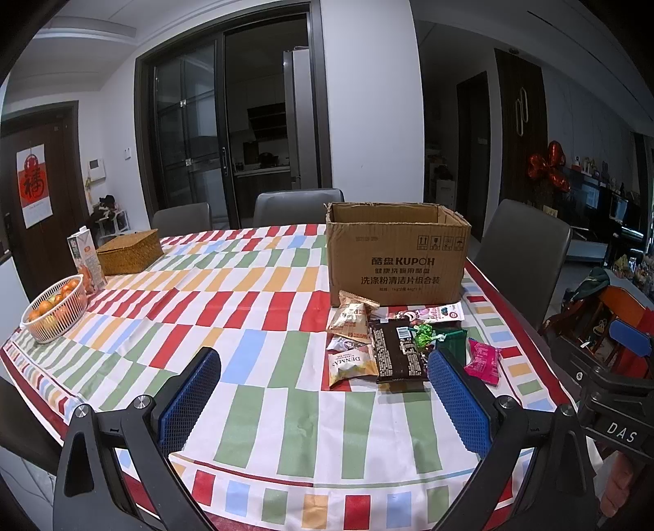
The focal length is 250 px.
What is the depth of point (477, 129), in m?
2.318
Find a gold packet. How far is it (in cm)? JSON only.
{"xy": [355, 317], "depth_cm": 35.9}
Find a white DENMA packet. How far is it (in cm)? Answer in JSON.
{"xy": [352, 368], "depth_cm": 28.1}
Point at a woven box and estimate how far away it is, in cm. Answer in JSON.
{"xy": [130, 251], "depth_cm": 59.7}
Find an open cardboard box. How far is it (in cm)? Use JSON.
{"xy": [399, 255], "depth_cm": 37.3}
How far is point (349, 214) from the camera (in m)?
0.491
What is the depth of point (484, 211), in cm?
246.5
